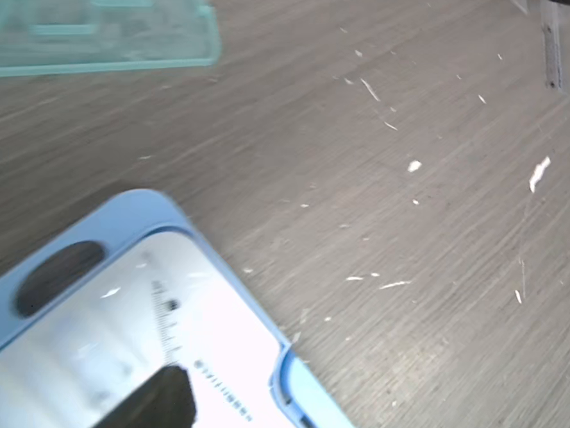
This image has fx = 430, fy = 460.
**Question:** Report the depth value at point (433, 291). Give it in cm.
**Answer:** Approx. 27 cm.

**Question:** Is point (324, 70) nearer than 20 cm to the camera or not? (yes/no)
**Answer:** No.

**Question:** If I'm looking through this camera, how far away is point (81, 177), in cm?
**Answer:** Approx. 24 cm.

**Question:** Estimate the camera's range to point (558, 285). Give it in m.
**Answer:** Approx. 0.30 m.

